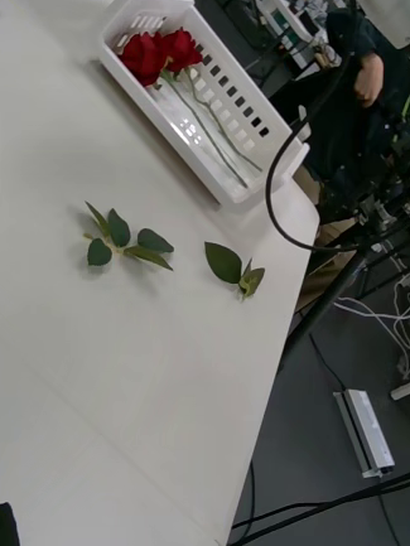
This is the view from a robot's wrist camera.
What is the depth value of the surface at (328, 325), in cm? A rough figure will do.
270 centimetres.
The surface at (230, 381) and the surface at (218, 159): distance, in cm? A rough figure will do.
45 centimetres.
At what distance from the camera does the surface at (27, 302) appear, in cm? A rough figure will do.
45 centimetres.
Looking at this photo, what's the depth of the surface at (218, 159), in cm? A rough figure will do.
90 centimetres.
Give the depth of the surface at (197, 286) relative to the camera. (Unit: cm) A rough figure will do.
66 centimetres.
